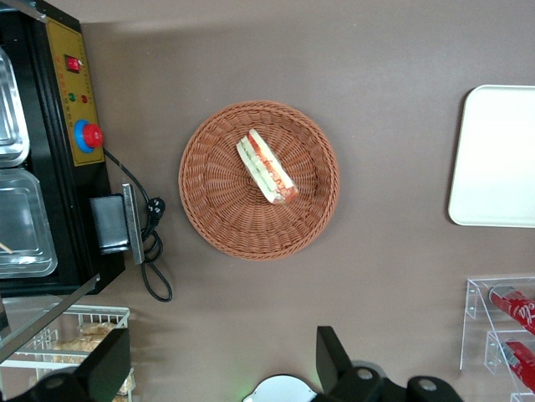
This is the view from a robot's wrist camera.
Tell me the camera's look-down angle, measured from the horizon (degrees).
79
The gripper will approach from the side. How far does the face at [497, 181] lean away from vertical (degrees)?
90
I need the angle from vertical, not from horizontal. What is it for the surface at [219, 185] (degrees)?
87
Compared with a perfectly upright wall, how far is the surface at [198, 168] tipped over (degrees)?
43
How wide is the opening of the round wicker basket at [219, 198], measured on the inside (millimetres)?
271
